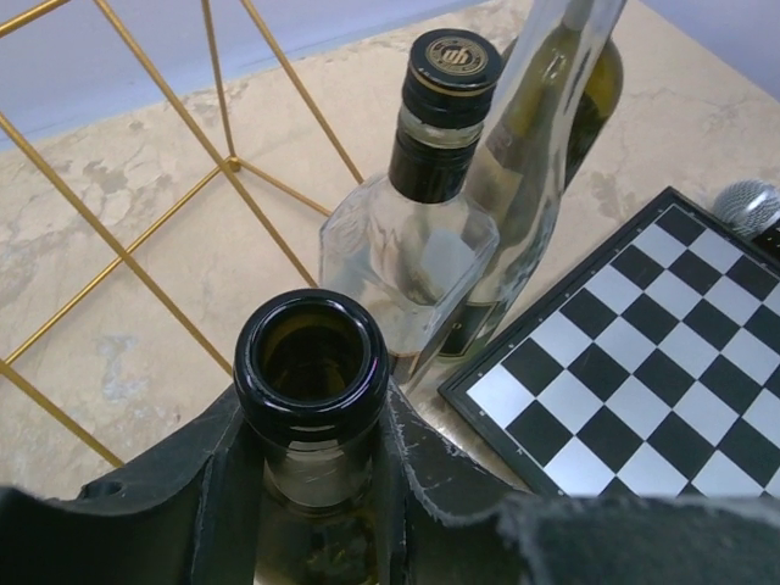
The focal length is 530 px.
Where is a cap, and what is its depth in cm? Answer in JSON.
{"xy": [455, 66], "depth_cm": 15.5}
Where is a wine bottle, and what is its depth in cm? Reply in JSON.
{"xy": [519, 170], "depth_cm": 24.3}
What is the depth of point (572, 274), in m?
0.435
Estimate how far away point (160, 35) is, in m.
0.527
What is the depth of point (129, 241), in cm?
45.1
